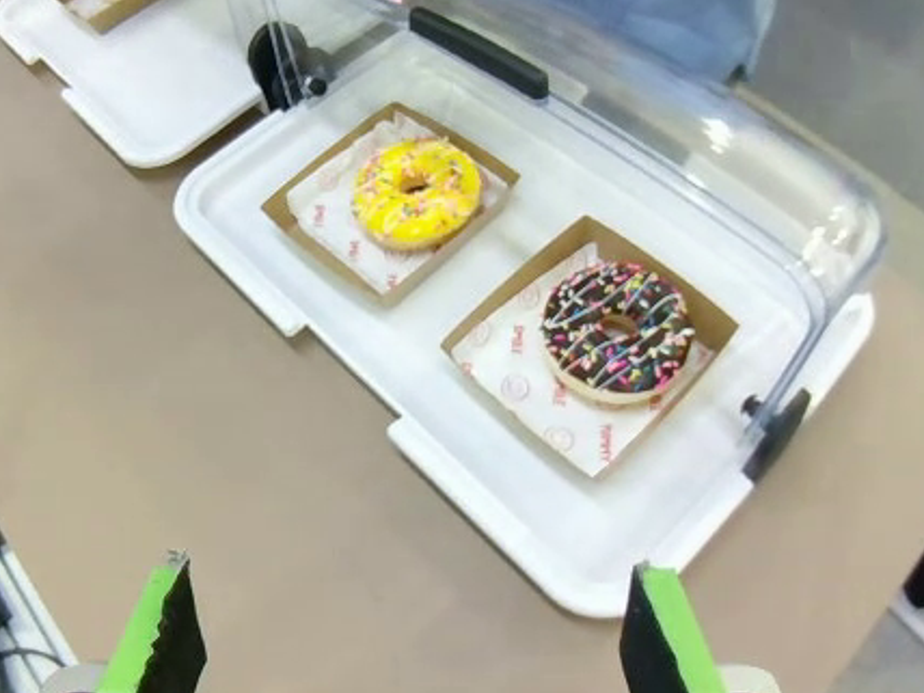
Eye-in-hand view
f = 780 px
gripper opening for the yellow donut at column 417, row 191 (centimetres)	9
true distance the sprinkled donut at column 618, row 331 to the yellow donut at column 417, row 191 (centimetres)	18
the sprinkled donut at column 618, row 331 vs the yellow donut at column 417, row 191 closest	sprinkled donut
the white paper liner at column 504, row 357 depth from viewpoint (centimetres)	50
